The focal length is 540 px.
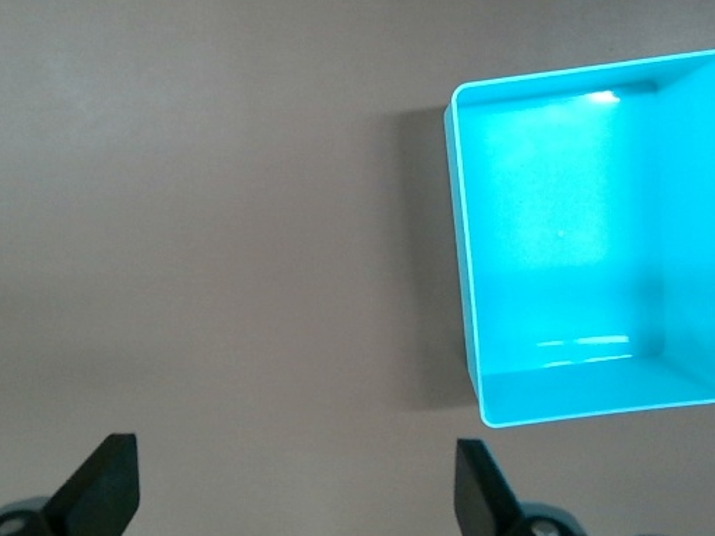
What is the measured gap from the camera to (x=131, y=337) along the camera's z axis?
61.0 centimetres

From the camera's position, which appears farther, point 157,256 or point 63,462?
point 63,462

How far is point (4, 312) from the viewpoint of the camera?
0.603 metres

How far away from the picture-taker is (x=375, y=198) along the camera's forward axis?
58.4 cm

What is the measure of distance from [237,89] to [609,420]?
21.90 inches

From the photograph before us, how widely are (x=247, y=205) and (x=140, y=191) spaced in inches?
4.62

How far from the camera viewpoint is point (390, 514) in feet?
2.154

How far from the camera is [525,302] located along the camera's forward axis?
60.8 cm

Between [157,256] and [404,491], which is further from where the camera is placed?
[404,491]

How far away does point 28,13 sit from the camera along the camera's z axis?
1.775 feet

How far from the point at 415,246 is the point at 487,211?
8.5 cm

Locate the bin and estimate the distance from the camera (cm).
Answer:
(468,277), 51.6 cm

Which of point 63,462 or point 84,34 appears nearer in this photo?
point 84,34

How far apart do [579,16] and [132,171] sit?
49.5cm

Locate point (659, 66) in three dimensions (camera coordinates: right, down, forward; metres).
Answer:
(0.270, -0.180, 0.487)

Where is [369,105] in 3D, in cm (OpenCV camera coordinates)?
(1.2, -17.0, 56.5)

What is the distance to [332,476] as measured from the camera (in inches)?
25.44

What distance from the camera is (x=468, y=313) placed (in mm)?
555
